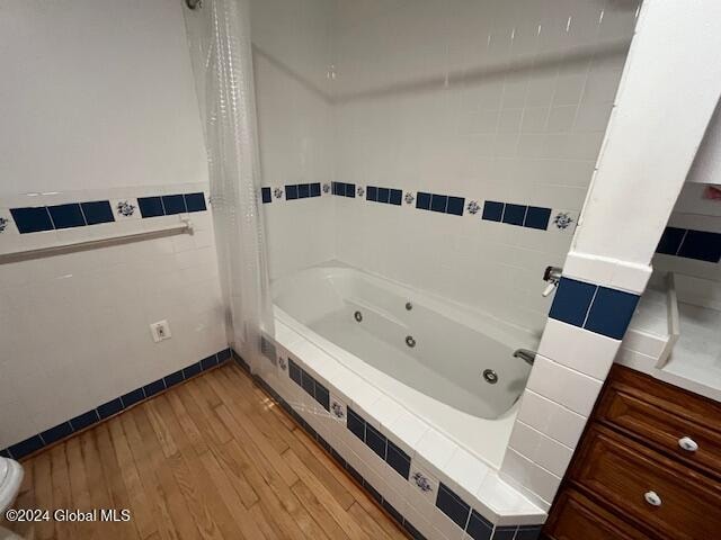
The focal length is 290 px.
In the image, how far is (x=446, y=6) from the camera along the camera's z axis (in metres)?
1.27

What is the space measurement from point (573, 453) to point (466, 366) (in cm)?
75

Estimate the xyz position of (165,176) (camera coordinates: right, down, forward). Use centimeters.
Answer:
(-86, -41, 129)

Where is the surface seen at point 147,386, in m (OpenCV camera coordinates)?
(-1.07, 0.59, 1.48)

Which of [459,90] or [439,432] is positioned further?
[459,90]

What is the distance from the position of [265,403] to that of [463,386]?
3.32ft

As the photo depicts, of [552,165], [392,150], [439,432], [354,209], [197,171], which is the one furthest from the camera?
[354,209]

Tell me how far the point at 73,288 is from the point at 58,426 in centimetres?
63

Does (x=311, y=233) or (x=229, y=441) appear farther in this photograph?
(x=311, y=233)

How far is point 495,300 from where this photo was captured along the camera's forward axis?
1448 mm

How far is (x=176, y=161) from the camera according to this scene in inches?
51.3

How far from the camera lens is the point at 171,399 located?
150cm

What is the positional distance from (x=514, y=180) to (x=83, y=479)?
212 centimetres

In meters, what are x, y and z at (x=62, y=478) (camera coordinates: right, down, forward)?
(-1.17, 0.82, 1.15)

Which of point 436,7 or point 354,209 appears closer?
point 436,7

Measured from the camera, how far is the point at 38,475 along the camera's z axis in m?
1.16

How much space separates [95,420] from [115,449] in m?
0.21

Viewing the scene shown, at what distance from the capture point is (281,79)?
1600 mm

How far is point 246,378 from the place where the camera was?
1.65 meters

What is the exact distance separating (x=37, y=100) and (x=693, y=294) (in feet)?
7.13

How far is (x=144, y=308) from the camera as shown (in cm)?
137

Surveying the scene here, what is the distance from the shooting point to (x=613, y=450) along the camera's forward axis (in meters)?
0.70

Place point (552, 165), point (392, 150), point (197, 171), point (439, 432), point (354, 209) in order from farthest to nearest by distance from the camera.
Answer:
point (354, 209)
point (392, 150)
point (197, 171)
point (552, 165)
point (439, 432)
